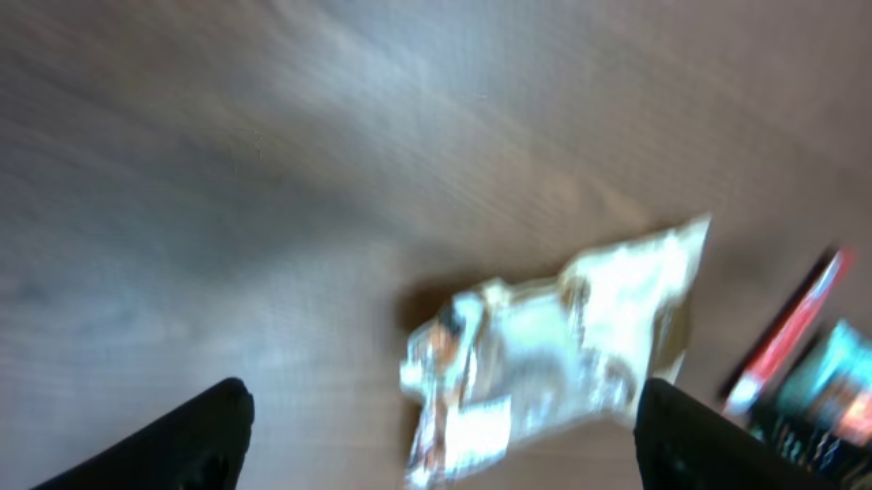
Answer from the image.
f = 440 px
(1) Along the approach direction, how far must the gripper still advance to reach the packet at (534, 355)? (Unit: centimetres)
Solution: The along-axis distance from the fingertips to the packet at (534, 355) works out to 14.3cm.
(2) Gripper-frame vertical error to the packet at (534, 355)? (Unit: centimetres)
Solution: The up/down move of the end effector in its own frame that lines it up with the packet at (534, 355) is 10.7cm down.
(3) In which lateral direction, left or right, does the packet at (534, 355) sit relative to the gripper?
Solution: To grasp the packet at (534, 355), the jaws have to slide right.
